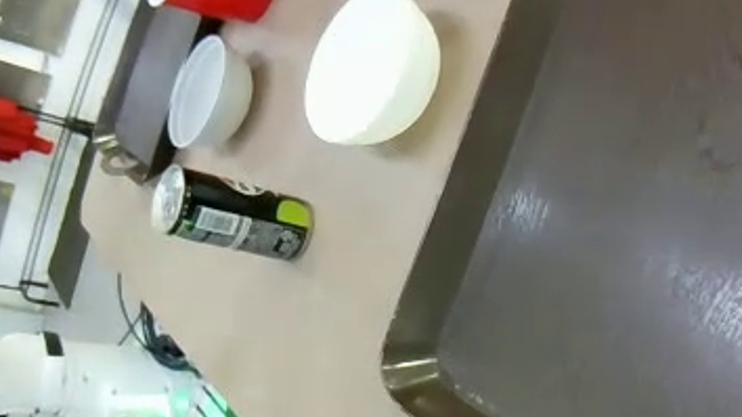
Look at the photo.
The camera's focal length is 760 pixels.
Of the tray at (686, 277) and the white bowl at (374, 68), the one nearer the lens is the tray.
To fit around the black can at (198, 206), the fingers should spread 48mm.
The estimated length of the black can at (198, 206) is 122mm.
